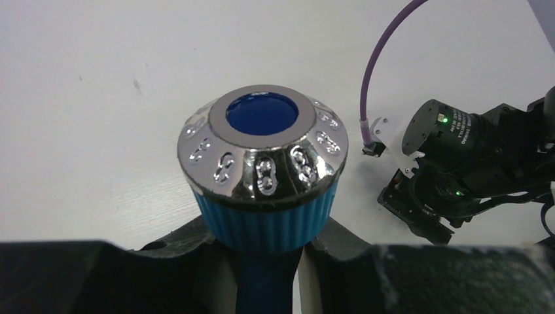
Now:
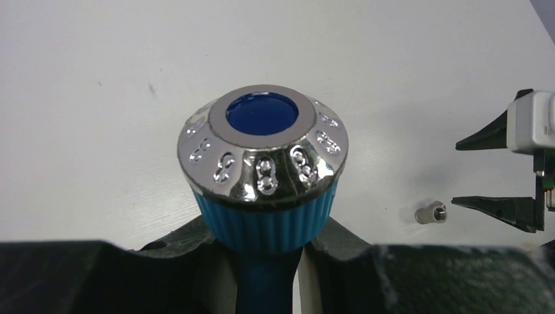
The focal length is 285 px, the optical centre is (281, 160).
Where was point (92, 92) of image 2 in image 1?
[72, 87]
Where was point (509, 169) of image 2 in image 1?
hidden
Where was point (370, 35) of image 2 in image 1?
[364, 30]
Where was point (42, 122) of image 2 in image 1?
[16, 119]
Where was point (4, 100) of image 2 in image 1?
out of view
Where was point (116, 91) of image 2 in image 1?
[98, 87]
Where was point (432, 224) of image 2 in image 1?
hidden
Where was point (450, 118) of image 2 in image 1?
hidden
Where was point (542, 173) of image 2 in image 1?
moved
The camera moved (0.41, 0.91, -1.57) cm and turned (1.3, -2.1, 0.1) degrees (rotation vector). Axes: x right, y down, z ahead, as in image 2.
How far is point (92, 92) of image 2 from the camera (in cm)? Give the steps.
In image 1: (72, 87)
Lens distortion: small
Without the rotation = (72, 87) rotated by (-1.3, 2.1, -0.1) degrees = (89, 96)
Parallax in y = 96 - 92 = 4 px, too small to triangulate
Depth ≈ 41.8 cm
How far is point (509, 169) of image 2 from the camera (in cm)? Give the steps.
In image 1: hidden, so can't triangulate
Depth ≈ 51.1 cm
